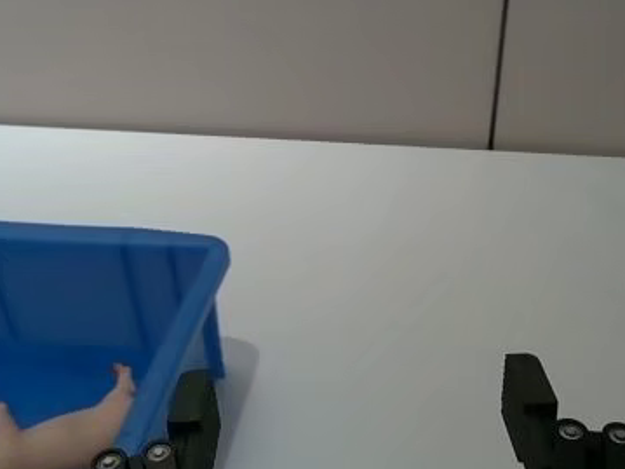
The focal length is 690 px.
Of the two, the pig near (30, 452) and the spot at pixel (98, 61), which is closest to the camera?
The pig near (30, 452)
